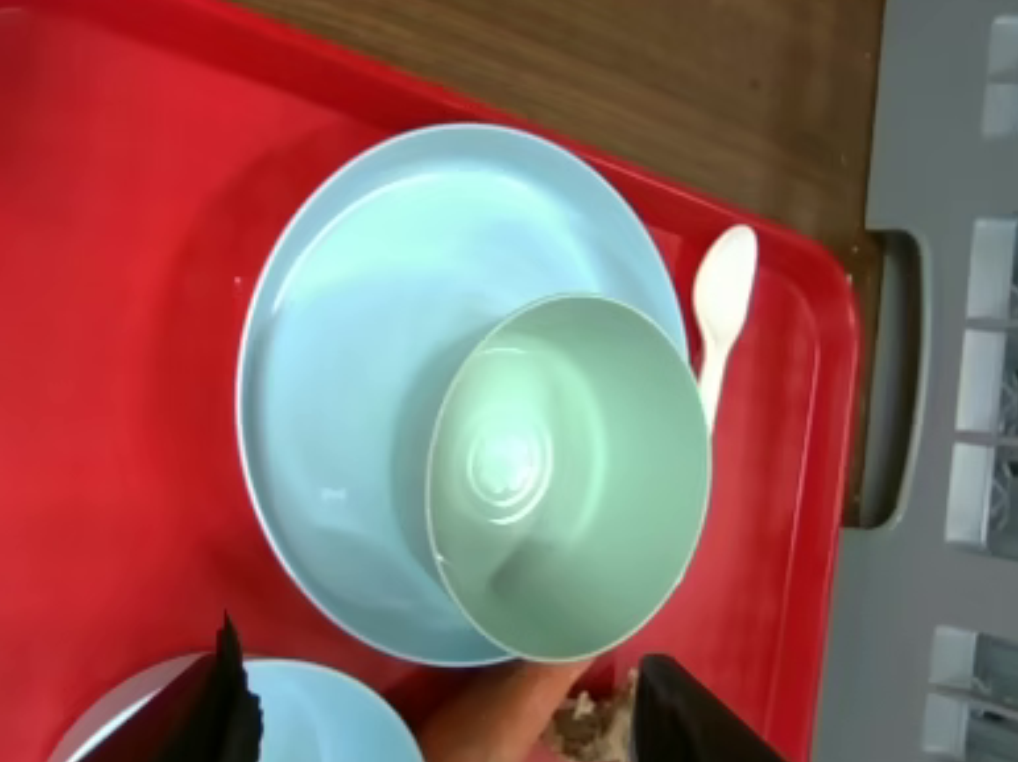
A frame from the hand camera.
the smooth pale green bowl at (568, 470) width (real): 10 centimetres
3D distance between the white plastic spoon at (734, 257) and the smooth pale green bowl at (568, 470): 12 centimetres
